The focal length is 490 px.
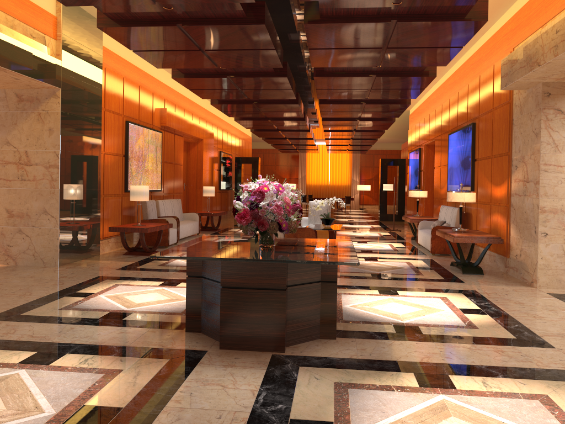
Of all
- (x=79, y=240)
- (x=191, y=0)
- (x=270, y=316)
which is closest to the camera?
(x=270, y=316)

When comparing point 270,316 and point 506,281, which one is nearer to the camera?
point 270,316

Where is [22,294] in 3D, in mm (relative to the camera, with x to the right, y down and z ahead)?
(-2987, 1174, 5626)

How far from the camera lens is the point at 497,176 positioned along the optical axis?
26.2 feet

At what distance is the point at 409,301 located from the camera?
5.64 meters

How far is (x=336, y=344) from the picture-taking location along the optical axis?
4.04 m

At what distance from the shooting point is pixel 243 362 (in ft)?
11.7

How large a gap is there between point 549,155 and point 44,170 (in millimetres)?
7275

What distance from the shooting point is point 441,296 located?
19.4 ft

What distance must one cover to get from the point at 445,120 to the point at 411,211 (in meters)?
5.52

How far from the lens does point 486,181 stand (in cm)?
858

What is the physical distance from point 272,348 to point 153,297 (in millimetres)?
2279

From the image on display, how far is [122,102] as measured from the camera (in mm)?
9797

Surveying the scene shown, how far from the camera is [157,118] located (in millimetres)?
11737

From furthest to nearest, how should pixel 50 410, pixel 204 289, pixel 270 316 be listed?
1. pixel 204 289
2. pixel 270 316
3. pixel 50 410

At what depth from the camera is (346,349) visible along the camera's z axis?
3.92 metres

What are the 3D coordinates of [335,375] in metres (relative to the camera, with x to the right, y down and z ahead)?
(0.37, 1.26, 3.37)

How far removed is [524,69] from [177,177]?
936 centimetres

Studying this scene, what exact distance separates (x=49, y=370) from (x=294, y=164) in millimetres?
28394

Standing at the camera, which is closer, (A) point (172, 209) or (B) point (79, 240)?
(B) point (79, 240)

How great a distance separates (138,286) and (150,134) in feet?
18.9

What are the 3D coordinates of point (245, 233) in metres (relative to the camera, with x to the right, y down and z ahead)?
(-0.33, 0.37, 4.35)

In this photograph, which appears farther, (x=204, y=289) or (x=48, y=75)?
(x=48, y=75)
